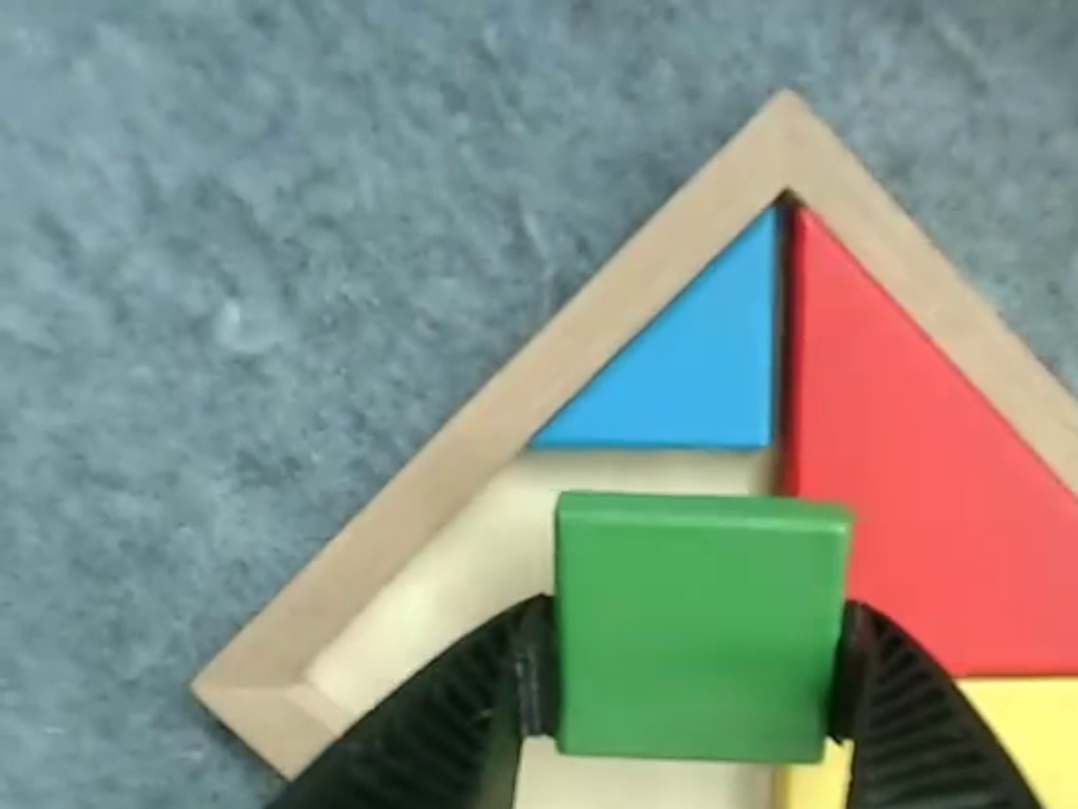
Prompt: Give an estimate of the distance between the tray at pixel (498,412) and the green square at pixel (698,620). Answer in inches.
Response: My estimate is 1.6 inches.

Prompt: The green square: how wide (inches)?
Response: About 1.4 inches across.

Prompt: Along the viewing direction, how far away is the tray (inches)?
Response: Roughly 4.9 inches from the viewpoint.

